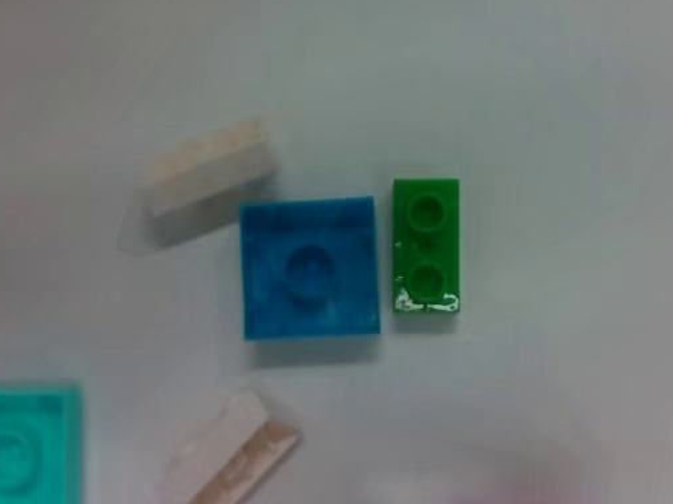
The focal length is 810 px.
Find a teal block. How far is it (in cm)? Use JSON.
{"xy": [8, 444], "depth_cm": 19.1}
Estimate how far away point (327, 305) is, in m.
0.189
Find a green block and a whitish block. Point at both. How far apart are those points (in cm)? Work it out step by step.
Green block: pixel (426, 245), depth ~ 18.7 cm
Whitish block: pixel (206, 169), depth ~ 18.6 cm
Gap in the image plane ~ 5.3 cm
Depth gap = 18.7 - 18.6 = 0.1 cm
Distance = sqrt(gap in the image plane**2 + depth gap**2) = sqrt(5.3**2 + 0.1**2) = 5.3 cm
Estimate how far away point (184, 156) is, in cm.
19.1
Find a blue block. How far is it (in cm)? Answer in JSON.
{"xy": [309, 269], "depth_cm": 19.0}
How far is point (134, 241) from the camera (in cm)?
20.0
